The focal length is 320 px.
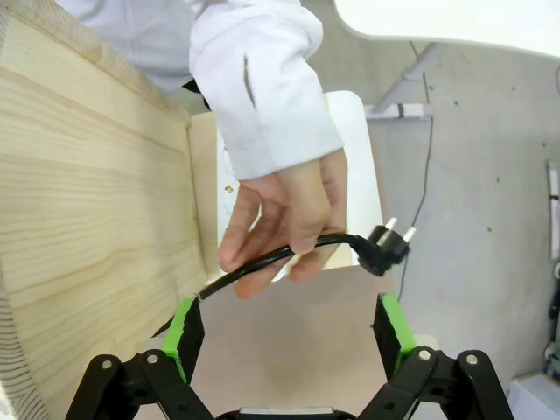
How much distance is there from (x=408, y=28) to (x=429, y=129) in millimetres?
997

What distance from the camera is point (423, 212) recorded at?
128.0 cm

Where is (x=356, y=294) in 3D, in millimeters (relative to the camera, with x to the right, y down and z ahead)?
(100, 101, 402)

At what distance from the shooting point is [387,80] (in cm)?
126.0

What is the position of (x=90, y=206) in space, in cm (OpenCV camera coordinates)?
(-10.4, -0.6, 15.3)

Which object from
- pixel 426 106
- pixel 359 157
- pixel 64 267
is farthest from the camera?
pixel 426 106

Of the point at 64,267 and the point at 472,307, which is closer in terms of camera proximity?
the point at 64,267

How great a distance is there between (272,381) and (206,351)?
102mm

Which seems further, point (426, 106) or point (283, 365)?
point (426, 106)

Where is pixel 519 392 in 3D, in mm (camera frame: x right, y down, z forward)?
(1321, 968, 1192)

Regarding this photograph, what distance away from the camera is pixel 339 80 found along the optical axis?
1.27 metres

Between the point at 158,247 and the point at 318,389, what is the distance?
0.32 meters

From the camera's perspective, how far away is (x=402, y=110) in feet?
4.06

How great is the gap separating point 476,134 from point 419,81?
36.6cm

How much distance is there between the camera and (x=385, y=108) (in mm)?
1155

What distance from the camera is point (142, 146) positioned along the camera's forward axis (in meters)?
0.23

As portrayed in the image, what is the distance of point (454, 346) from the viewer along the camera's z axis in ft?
4.22

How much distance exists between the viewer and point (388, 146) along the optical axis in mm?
1282

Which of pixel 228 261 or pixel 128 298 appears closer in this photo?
pixel 128 298

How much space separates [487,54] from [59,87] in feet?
5.97

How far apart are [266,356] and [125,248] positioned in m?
0.29

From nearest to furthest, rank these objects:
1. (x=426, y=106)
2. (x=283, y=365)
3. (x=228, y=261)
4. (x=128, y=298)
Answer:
(x=128, y=298)
(x=228, y=261)
(x=283, y=365)
(x=426, y=106)

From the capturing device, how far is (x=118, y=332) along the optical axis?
0.521 feet
